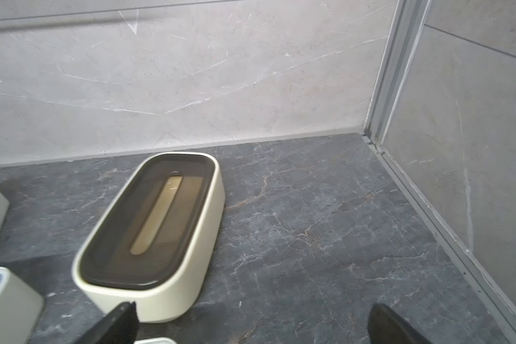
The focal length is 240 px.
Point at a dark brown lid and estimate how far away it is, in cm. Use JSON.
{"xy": [136, 250], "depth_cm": 24.5}
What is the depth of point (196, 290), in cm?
25.9
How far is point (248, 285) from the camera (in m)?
0.278
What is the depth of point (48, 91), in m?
0.427
